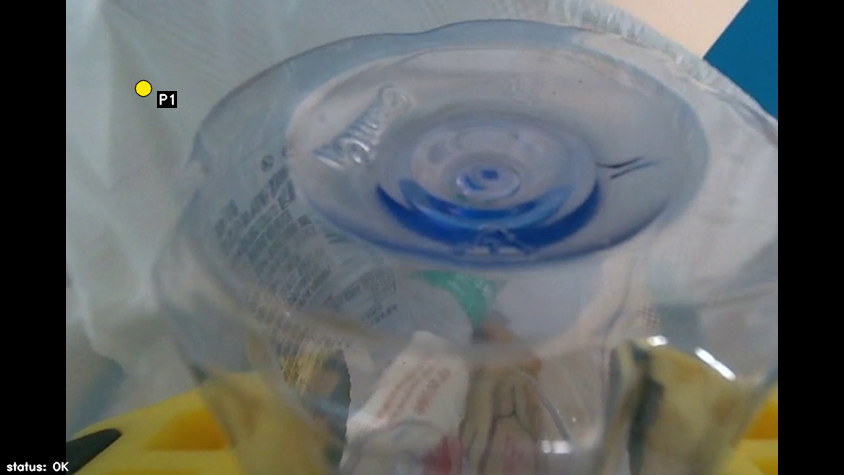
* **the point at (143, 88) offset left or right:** 99 mm to the left.
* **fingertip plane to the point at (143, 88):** 75 mm.
